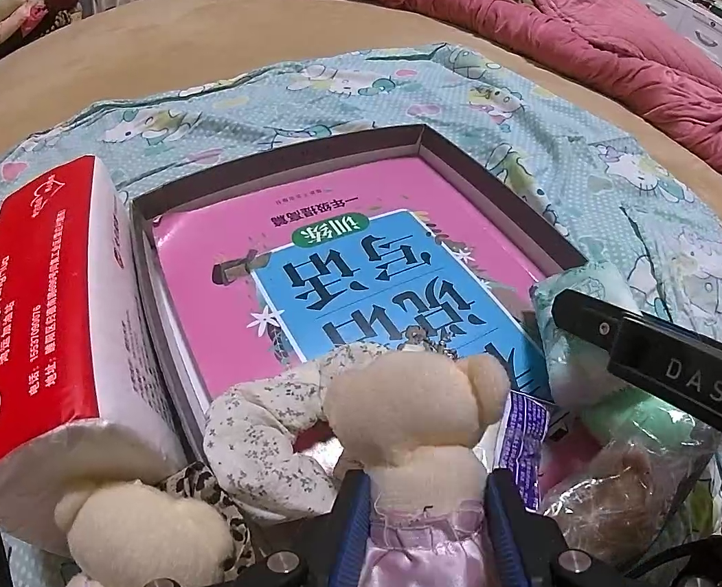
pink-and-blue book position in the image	<325, 278>
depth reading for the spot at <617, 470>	12.0cm
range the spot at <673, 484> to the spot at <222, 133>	42.1cm
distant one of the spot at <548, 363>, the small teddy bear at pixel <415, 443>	the spot at <548, 363>
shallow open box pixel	<477, 196>
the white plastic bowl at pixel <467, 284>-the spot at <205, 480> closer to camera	white plastic bowl not found
